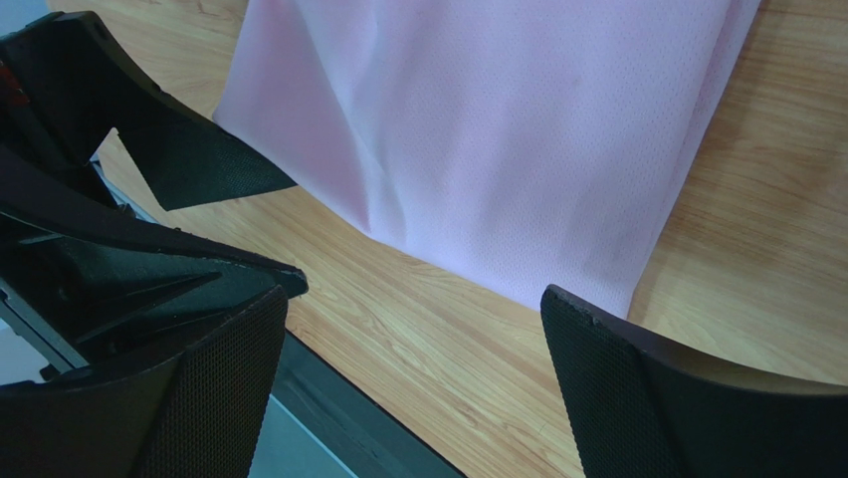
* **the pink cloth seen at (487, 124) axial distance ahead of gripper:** 6.0 cm
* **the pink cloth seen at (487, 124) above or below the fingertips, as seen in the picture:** above
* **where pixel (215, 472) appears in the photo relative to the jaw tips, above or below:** below
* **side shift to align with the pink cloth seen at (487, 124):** 2.8 cm right
